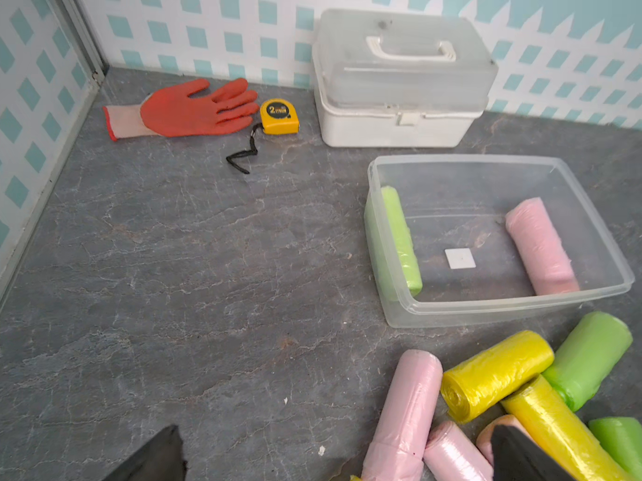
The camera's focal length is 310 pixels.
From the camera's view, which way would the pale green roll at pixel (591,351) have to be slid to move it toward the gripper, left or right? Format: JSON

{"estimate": "left"}

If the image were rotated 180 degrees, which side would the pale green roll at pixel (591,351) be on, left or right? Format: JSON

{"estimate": "left"}

